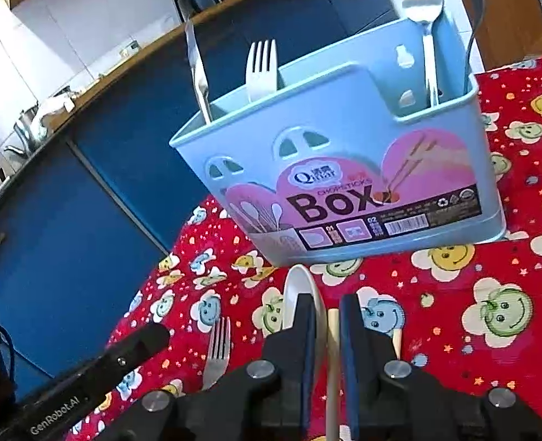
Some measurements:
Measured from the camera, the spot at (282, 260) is 10.6 inches away.
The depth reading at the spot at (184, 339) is 11.1 inches.
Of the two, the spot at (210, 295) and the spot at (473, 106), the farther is the spot at (210, 295).
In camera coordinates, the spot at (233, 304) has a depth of 10.4 inches.
